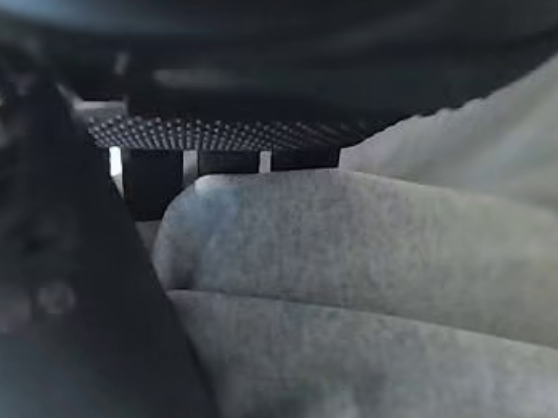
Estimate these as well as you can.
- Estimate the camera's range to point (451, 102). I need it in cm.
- 7.7 cm
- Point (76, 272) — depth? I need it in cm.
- 6.1 cm
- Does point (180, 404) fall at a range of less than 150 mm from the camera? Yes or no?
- Yes
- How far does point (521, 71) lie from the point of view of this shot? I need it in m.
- 0.076 m
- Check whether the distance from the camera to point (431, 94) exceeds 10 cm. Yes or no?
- No
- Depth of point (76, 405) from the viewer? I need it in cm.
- 6.5 cm
